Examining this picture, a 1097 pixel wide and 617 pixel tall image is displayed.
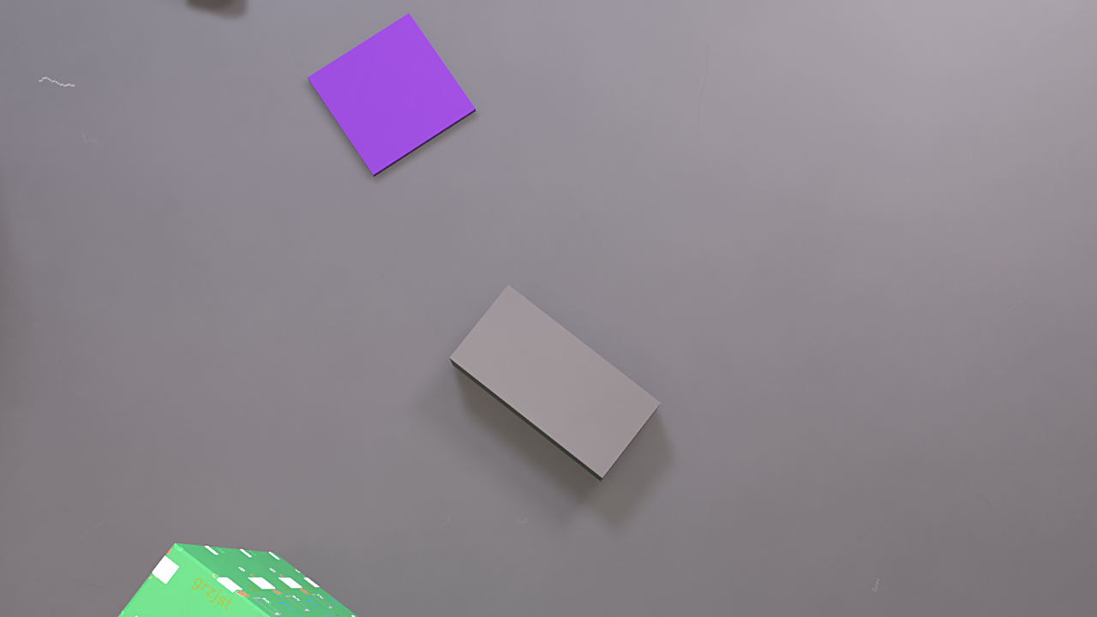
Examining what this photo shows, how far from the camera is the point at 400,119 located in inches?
23.67

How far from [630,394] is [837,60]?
162 mm

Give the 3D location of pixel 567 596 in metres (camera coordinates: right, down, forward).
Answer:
(0.007, 0.108, 0.572)

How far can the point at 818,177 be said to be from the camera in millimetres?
600

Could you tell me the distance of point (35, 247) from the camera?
1.952 ft

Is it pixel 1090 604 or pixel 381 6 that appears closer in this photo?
pixel 1090 604

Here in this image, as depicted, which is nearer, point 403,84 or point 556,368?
point 556,368

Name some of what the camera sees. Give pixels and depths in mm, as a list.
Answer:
- tile (392, 94): 603 mm

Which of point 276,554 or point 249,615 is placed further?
point 276,554

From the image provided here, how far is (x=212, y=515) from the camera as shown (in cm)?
57.7

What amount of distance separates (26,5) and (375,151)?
15.5cm

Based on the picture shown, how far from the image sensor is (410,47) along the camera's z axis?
606mm

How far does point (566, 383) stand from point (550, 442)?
1.14 inches

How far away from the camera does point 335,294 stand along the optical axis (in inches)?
23.30

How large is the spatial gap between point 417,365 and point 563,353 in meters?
0.06

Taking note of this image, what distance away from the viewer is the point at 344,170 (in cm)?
60.0

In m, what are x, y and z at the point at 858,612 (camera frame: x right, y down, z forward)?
(0.116, 0.114, 0.571)

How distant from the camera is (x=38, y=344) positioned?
0.59m
